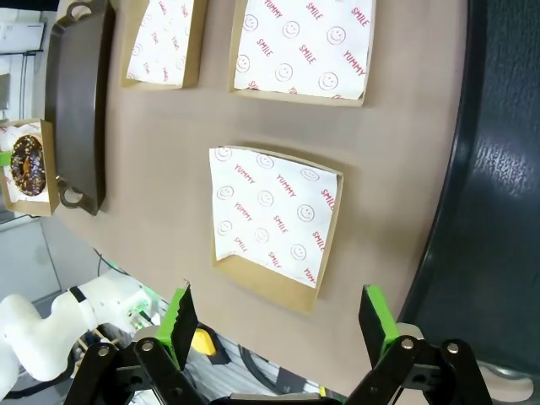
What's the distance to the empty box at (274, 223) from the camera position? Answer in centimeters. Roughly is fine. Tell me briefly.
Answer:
The z-distance from the camera to the empty box at (274, 223) is 32 centimeters.
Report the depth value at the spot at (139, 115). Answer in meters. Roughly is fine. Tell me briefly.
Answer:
Along the camera's viewing axis, the spot at (139, 115) is 0.40 meters out.
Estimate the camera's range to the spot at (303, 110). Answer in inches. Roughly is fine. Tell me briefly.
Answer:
Along the camera's viewing axis, the spot at (303, 110) is 11 inches out.
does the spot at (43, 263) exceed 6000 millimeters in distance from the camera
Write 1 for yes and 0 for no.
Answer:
0
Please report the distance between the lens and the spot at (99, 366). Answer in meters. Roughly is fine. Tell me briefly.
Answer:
From the viewpoint of this photo, the spot at (99, 366) is 0.08 meters away.
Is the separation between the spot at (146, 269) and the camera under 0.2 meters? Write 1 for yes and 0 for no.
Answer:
0
